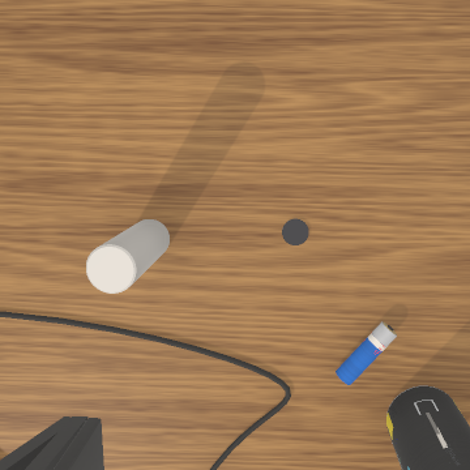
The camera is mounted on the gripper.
(1) fingertips to the battery, forward component along the gripper's pointing direction only?
Solution: 27.3cm
(2) The cylinder at (127, 256) - right of the hand or not?
Solution: no
(3) Work out how far left or right the battery is from the claw.
Solution: 5.1cm to the right
(4) What lateral correction lines the TCP up with point (92, 192)?
Solution: 14.1cm to the left
